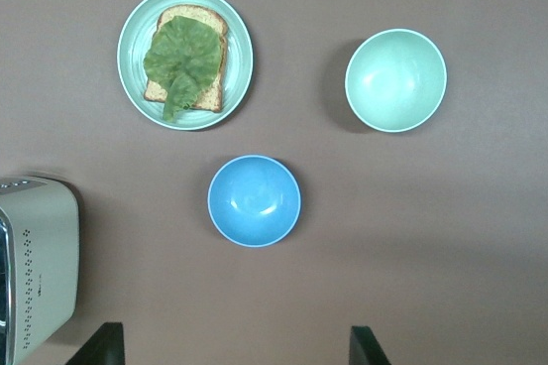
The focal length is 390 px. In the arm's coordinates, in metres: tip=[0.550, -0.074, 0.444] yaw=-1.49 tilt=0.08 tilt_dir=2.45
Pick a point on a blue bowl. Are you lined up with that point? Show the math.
Blue bowl: at (254, 200)
Spot straight below the gripper: (270, 201)
Error right in the picture: about -0.026 m
Error up in the picture: about 0.000 m
Picture right, in the arm's axes = (cos(yaw), sin(yaw)) = (cos(-1.49), sin(-1.49)) = (0.081, -0.997)
Picture up, in the arm's axes = (-sin(yaw), cos(yaw)) = (0.997, 0.081)
Move = error right * picture right + error up * picture up = -0.026 * (0.081, -0.997) + 0.000 * (0.997, 0.081) = (-0.002, 0.026) m
Goal = tip + move = (0.550, -0.074) + (-0.002, 0.026) = (0.548, -0.048) m
Distance to move = sqrt((-0.002)^2 + 0.026^2) = 0.026 m
Lined up (within 0.02 m)? 0.026 >= 0.02, so no
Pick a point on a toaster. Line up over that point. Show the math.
Toaster: at (7, 277)
Spot straight below the gripper: (270, 201)
Error right in the picture: about -0.318 m
Error up in the picture: about -0.069 m
Picture right, in the arm's axes = (cos(yaw), sin(yaw)) = (cos(-1.49), sin(-1.49)) = (0.081, -0.997)
Picture up, in the arm's axes = (-sin(yaw), cos(yaw)) = (0.997, 0.081)
Move = error right * picture right + error up * picture up = -0.318 * (0.081, -0.997) + (-0.069) * (0.997, 0.081) = (-0.095, 0.311) m
Goal = tip + move = (0.550, -0.074) + (-0.095, 0.311) = (0.455, 0.237) m
Distance to move = sqrt((-0.095)^2 + 0.311^2) = 0.325 m
Lined up before moving (within 0.02 m)? 0.325 >= 0.02, so no
